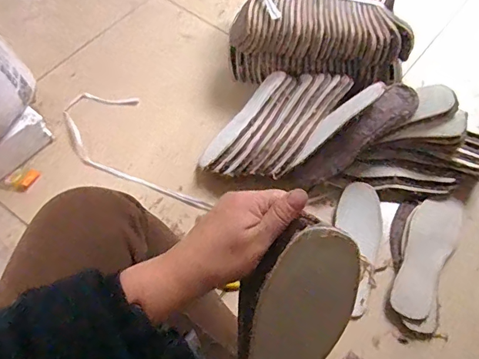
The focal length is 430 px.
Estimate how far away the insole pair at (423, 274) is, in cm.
75.6
